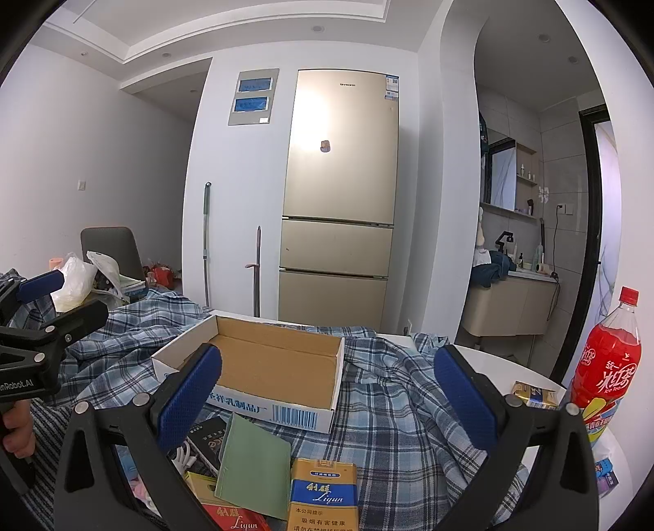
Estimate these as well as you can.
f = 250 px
- The surface at (160,356) vs the surface at (322,187), which is nearer the lens? Answer in a sentence.
- Weighing the surface at (160,356) against the surface at (322,187) for camera distance, the nearer is the surface at (160,356).
- Are the camera and the surface at (315,478) less than 300 mm apart?
- Yes
- farther from camera: the surface at (408,262) than the surface at (340,404)?
- Yes
- Camera-to-surface at (230,273) range in millimetres? Answer in a sentence.
- Seen from the camera, the surface at (230,273) lies at a depth of 1737 mm.
- Less than 660 mm between the lens and the surface at (190,177)?
- No
